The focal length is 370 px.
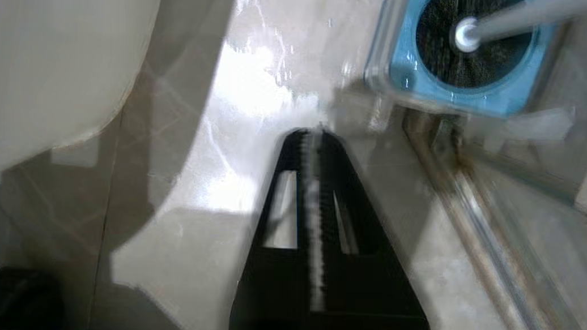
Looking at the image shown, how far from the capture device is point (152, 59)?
1.422 feet

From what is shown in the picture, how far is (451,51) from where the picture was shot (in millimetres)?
267

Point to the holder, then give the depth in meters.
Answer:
(455,39), 0.264 meters

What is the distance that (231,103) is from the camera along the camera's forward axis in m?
0.445

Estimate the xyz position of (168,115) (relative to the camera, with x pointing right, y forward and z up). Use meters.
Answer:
(-0.158, 0.451, 0.062)

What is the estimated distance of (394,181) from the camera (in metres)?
0.471

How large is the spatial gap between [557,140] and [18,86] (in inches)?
14.42

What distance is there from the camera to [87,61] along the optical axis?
32.1cm

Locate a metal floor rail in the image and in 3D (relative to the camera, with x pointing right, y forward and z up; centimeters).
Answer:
(483, 209), at (21.4, 42.7, -5.0)

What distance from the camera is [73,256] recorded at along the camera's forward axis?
502 mm

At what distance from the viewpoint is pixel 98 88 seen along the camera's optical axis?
1.173 ft

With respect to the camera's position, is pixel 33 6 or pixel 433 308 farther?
pixel 433 308

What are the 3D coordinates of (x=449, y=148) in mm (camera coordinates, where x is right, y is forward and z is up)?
(167, 403, 18)

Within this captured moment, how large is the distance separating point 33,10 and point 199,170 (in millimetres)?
263

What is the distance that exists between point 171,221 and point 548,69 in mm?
434

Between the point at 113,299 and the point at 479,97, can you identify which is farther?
the point at 113,299

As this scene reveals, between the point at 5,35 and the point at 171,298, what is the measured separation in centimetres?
39.1

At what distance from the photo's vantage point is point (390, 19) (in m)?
0.304
